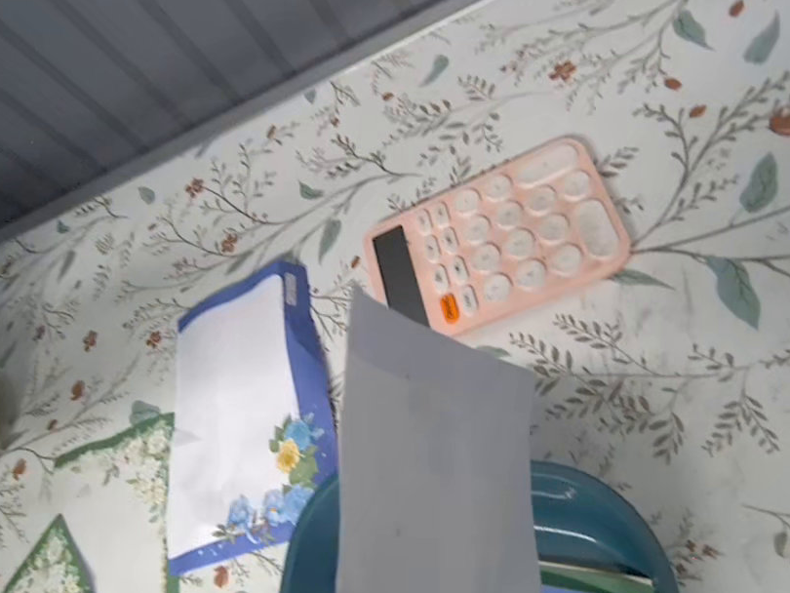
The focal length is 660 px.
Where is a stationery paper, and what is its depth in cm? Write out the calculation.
Position in the image: (256, 442)
Endpoints: (250, 549), (259, 272)
Size in pixels = sqrt((259 - 250)^2 + (549 - 272)^2) = 277 px
Real size ≈ 17.0 cm
Distance from the camera = focal length * real size / size in pixels = 660 * 17.0 / 277 = 40.5 cm
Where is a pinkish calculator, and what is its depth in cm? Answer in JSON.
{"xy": [504, 243], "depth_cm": 37.4}
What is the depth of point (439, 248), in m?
0.39
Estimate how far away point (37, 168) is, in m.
0.65
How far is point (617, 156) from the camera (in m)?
0.37
